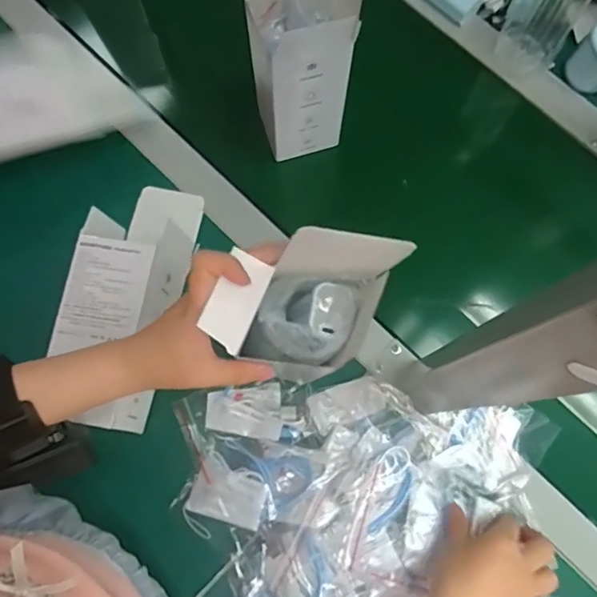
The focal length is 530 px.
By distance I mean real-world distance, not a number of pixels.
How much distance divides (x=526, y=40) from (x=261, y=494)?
1.814 feet

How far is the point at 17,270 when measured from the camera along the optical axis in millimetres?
577

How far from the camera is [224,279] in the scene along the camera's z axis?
350mm

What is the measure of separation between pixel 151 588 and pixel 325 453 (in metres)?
0.175

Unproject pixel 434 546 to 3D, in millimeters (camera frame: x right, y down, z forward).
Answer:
(115, 209, 447)

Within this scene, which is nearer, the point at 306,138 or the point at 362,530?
the point at 362,530

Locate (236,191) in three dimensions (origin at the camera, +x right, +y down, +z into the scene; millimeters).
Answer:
(-72, -124, 619)

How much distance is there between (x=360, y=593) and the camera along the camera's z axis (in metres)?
0.422

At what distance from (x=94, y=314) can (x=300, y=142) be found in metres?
0.269

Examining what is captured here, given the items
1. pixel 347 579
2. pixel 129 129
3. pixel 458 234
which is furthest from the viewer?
pixel 458 234

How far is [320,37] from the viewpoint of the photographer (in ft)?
1.339

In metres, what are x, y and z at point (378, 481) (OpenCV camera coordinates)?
(0.070, 0.159, 0.463)

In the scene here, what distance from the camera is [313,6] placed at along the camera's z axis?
1.406 feet

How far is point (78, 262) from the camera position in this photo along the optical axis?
476 millimetres

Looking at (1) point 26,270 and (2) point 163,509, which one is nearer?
(2) point 163,509

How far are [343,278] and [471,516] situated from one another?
0.259 m

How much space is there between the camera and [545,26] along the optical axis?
0.566 metres

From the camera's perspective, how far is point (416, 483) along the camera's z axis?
47.4 centimetres

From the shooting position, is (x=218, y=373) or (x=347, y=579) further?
(x=347, y=579)

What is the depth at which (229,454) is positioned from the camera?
0.492 meters

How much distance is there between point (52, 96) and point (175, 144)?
0.124m

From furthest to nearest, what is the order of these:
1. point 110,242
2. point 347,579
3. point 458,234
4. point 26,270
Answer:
point 458,234 → point 26,270 → point 110,242 → point 347,579

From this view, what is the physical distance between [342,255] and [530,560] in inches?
11.27
